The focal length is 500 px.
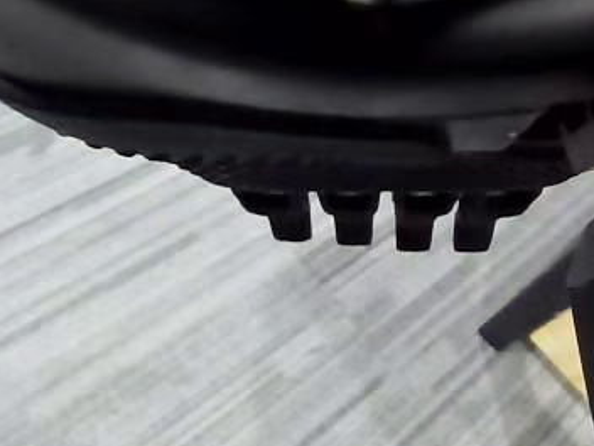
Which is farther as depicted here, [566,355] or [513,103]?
[566,355]

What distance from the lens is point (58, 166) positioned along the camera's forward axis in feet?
2.47

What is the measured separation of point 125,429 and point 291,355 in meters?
0.20

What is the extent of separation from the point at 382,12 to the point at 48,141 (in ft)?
2.64

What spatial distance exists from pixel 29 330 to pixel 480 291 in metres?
0.56

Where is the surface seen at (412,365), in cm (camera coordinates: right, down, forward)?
(14.6, 18.2, 61.2)

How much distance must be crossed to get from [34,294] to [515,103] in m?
0.71

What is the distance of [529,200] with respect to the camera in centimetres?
10.2

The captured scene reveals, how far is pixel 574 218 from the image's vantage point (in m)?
0.70

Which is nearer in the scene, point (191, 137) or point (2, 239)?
point (191, 137)

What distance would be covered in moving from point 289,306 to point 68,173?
1.141 ft

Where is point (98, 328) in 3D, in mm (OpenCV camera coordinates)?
(-235, 130, 646)

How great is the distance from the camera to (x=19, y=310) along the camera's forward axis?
0.66 metres

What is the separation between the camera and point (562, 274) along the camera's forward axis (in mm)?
475

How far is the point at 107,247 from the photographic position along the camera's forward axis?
696 mm

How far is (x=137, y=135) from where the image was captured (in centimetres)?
6.7

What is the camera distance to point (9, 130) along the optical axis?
0.78 m

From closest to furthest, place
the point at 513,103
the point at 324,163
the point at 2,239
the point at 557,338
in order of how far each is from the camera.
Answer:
the point at 513,103, the point at 324,163, the point at 557,338, the point at 2,239

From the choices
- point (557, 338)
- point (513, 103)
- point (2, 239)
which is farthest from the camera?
point (2, 239)

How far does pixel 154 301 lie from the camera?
2.168ft

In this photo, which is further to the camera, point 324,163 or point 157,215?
point 157,215

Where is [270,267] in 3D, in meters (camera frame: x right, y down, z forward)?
(-0.034, 0.061, 0.680)

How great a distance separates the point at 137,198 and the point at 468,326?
47.6 cm
